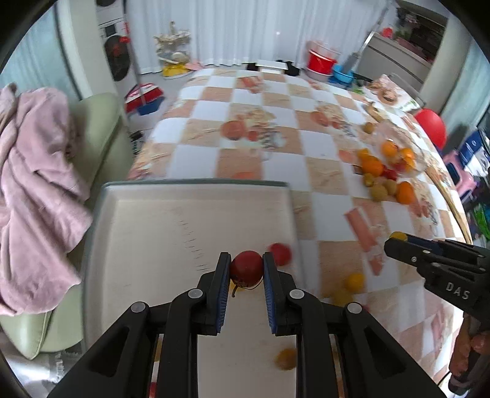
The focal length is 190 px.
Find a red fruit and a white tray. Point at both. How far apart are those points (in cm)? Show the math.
Red fruit: pixel (245, 268), depth ≈ 10.9 cm
White tray: pixel (148, 230), depth ≈ 18.6 cm
Offset in the image plane ≈ 10.7 cm
Depth offset = 18.6 − 10.9 = 7.7 cm
Distance = √(offset in the image plane² + depth offset²) = √(10.7² + 7.7²) = 13.2 cm
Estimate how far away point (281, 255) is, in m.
0.17
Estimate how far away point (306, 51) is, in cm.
151.2
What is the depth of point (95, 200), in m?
0.48
